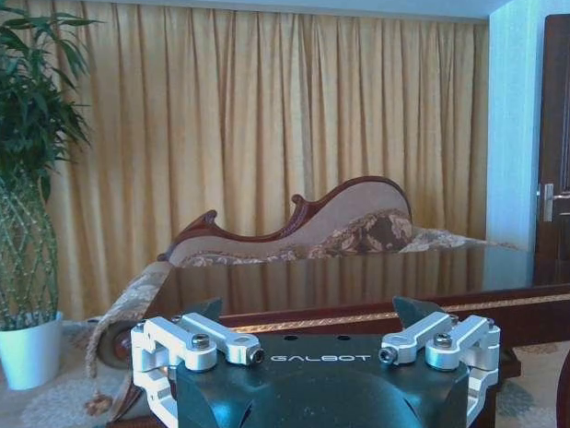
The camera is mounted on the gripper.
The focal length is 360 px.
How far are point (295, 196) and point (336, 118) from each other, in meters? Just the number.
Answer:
0.931
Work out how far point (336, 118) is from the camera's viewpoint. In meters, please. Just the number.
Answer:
2.962
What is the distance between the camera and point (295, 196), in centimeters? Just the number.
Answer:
240.6
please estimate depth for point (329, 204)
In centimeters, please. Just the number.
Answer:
243.1
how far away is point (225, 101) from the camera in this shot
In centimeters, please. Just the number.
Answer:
277.1
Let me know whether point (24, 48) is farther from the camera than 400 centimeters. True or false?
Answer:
False.
